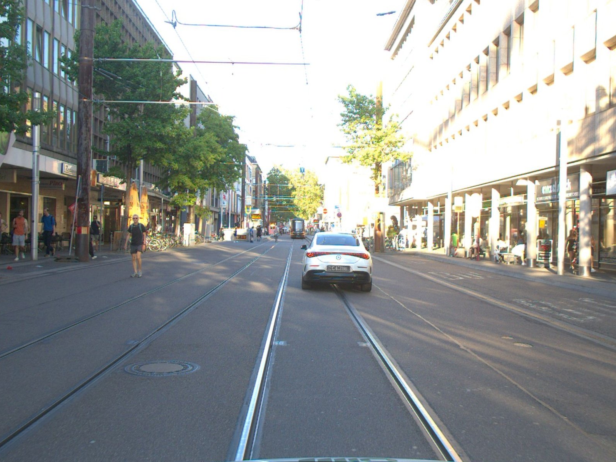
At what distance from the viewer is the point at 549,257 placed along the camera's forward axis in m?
27.0

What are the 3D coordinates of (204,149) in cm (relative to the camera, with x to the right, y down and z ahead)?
(-727, -543, 4364)

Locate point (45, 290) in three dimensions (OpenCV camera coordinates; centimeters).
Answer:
(-593, 129, 1411)

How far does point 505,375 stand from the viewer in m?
6.84

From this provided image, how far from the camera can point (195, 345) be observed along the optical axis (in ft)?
26.7

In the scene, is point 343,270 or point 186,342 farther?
point 343,270

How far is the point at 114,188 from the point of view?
113ft

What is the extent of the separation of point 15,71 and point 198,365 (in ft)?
42.8

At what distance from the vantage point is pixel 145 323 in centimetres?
997

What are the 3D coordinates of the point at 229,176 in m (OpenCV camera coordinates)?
(-7.03, -4.66, 55.57)

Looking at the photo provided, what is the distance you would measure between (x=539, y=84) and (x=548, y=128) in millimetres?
1775

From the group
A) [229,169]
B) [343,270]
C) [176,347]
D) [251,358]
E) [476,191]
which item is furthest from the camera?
[229,169]

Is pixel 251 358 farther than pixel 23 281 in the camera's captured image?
No

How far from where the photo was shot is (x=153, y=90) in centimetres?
3017

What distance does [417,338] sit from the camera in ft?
29.7

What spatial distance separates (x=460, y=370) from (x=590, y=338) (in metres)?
4.12

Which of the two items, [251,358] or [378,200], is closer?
[251,358]

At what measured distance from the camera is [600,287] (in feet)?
54.2

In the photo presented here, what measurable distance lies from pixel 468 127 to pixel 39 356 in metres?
32.9

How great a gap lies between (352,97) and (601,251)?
22924mm

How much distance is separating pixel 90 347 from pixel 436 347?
4.56m

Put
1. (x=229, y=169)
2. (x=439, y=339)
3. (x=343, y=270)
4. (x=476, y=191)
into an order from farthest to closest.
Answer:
(x=229, y=169) → (x=476, y=191) → (x=343, y=270) → (x=439, y=339)

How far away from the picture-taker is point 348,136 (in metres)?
45.5
